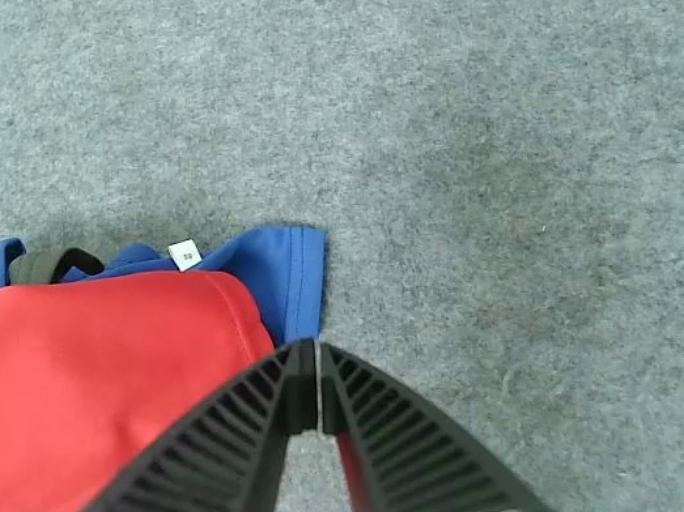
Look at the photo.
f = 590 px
depth reading for the spot at 262,294: 31.1 cm
depth reading for the spot at 242,472: 8.9 cm
depth reading for the red shirt near 77,399: 22.5 cm
depth reading for the spot at 489,112: 33.3 cm
depth reading for the blue shirt near 267,261: 31.7 cm
depth reading for the spot at 432,111: 33.7 cm
the spot at 534,52 depth estimate: 33.8 cm
